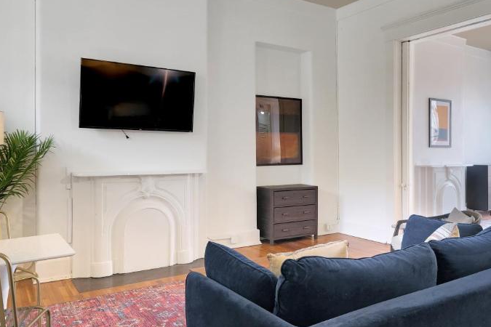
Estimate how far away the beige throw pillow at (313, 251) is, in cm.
188.3
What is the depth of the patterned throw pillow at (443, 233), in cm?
236.7
